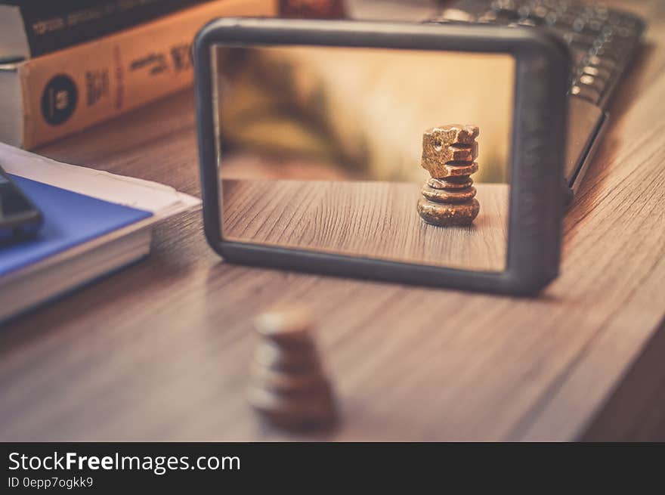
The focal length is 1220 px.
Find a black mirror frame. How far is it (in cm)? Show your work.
Position in the image: (524, 151)
Edges: (197, 109), (560, 172)
Apparent size = sqrt((560 - 197)^2 + (172 - 109)^2) = 368 px
Physical size: about 15.5 cm
Distance = focal length * physical size / apparent size = 1220 * 15.5 / 368 = 51.4 cm
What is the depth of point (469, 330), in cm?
51.2
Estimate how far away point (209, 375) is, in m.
0.484
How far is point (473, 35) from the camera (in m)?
0.494
